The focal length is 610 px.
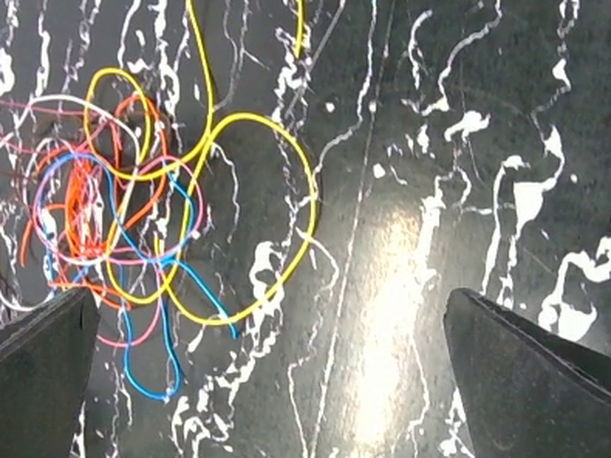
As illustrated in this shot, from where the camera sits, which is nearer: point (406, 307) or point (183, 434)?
point (406, 307)

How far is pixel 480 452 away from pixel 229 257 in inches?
10.97

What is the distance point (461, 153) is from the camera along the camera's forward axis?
1.036ft

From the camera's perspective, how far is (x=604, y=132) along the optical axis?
28.3 centimetres

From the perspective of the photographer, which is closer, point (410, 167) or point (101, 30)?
point (410, 167)

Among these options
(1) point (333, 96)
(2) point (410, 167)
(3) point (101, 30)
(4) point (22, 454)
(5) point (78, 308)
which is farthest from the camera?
(3) point (101, 30)

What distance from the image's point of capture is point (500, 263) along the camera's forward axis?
12.10 inches

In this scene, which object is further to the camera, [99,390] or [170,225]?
[99,390]

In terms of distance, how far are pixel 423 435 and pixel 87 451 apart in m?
0.28

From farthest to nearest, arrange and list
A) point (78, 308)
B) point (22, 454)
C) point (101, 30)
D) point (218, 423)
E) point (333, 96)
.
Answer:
point (101, 30) → point (218, 423) → point (333, 96) → point (78, 308) → point (22, 454)

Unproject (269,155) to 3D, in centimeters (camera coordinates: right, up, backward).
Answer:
(-2.2, 4.6, -37.5)

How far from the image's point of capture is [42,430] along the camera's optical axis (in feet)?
0.37

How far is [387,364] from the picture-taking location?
1.109 ft

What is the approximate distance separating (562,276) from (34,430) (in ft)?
0.83

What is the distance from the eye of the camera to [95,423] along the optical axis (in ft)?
1.50

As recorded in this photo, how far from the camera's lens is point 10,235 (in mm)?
510

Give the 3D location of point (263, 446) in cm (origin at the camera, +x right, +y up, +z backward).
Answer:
(-2.7, -13.6, -38.1)

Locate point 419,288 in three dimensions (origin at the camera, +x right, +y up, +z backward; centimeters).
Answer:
(6.1, -3.2, -32.8)

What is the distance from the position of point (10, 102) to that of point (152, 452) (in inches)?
12.41

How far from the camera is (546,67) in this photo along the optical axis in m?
0.29

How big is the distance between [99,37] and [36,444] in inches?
15.85

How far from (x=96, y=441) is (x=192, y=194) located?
0.695 feet

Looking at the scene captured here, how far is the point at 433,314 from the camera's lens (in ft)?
1.07
